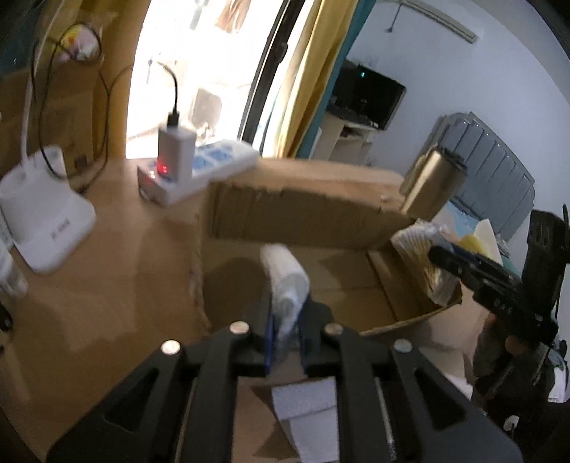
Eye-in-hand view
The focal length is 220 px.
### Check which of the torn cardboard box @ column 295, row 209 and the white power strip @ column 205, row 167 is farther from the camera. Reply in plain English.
Of the torn cardboard box @ column 295, row 209 and the white power strip @ column 205, row 167, the more distant from the viewpoint is the white power strip.

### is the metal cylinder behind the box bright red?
No, it's silvery metal.

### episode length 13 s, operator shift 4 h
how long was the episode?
13 s

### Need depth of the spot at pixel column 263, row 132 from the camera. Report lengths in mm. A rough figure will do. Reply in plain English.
Relative to the camera, the spot at pixel column 263, row 132 sits at a depth of 1181 mm.

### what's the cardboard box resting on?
It's resting on a wooden table.

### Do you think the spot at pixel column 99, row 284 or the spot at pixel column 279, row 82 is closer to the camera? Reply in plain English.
Of the two, the spot at pixel column 99, row 284 and the spot at pixel column 279, row 82, the one nearest the camera is the spot at pixel column 99, row 284.

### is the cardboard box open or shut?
The cardboard box is open.

